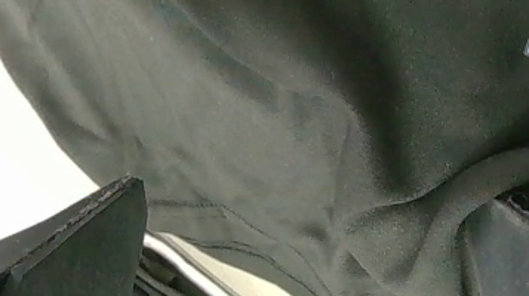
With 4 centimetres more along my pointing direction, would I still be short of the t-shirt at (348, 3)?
No.

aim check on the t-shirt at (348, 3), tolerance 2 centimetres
No.

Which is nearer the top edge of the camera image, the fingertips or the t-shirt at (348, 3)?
The t-shirt at (348, 3).

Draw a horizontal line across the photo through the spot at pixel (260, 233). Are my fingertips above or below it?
Above.

